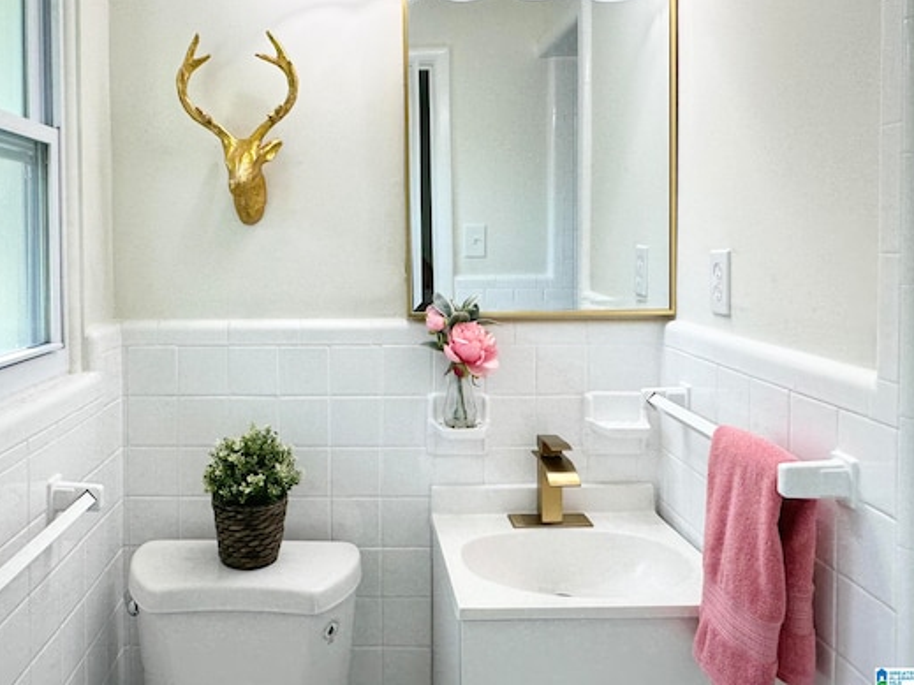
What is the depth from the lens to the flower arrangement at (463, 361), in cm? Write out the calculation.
Opposite edges: (439, 293), (467, 428)
Actual size across the view ≈ 28.8 cm
Apparent size = √((467 - 439)² + (428 - 293)²) = 138 px
Focal length ≈ 750 px
Depth = focal length × actual size / apparent size = 750 × 28.8 / 138 = 156.5 cm
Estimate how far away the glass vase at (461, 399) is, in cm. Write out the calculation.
Opposite edges: (463, 375), (460, 429)
Actual size across the view ≈ 11.5 cm
Apparent size = √((463 - 460)² + (429 - 375)²) = 54 px
Depth = focal length × actual size / apparent size = 750 × 11.5 / 54 = 159.7 cm
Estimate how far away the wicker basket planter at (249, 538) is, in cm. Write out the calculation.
Opposite edges: (212, 510), (287, 510)
Actual size across the view ≈ 14.5 cm
Apparent size = 287 - 212 = 75 px
Depth = focal length × actual size / apparent size = 750 × 14.5 / 75 = 145.0 cm
